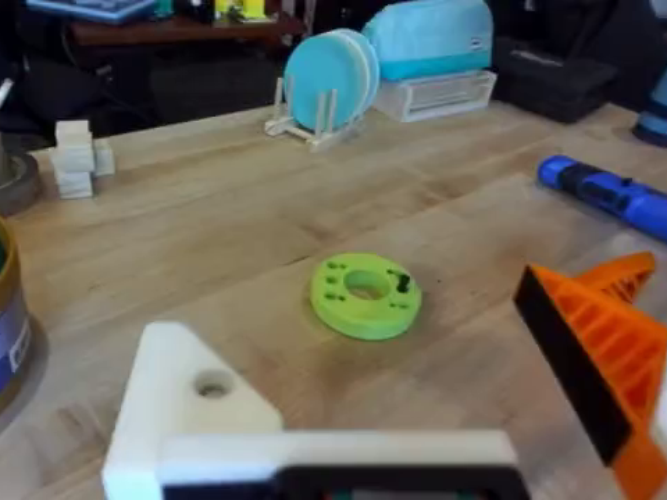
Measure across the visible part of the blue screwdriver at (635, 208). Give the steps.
True size ≈ 4.5 cm
Opposite edges: (629, 225), (645, 185)
Apparent size = √((645 - 629)² + (225 - 185)²) = 43 px
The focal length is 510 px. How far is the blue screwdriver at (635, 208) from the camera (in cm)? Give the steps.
Depth = focal length · true size / apparent size = 510 · 4.5 / 43 = 53.4 cm
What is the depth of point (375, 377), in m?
0.366
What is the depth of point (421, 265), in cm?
47.5
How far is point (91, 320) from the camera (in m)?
0.390
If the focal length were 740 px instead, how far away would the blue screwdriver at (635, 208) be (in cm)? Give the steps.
Depth = focal length · true size / apparent size = 740 · 4.5 / 43 = 77.4 cm
